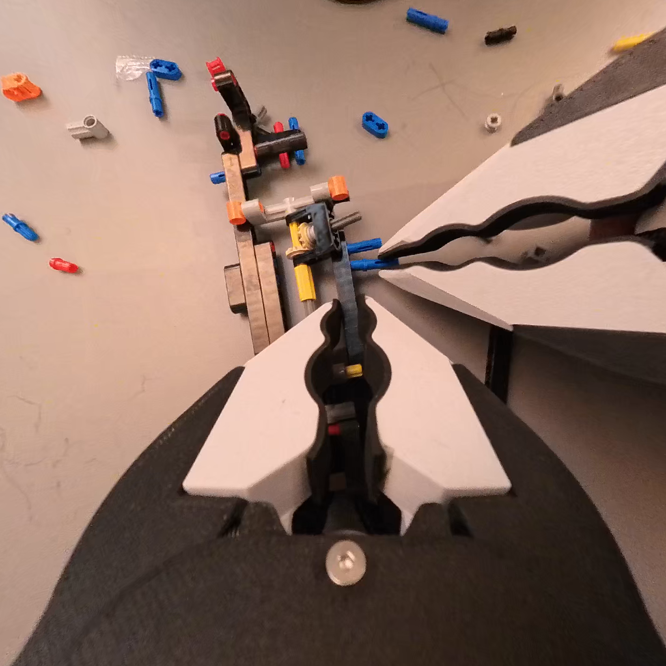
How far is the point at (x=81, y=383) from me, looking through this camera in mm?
around 160 millimetres
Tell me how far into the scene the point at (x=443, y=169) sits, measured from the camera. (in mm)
around 170 millimetres
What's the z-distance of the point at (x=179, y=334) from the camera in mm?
around 162 millimetres
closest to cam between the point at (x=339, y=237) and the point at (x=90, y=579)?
the point at (x=90, y=579)
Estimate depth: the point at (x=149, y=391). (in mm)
around 158 millimetres
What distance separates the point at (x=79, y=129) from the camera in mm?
around 174 millimetres
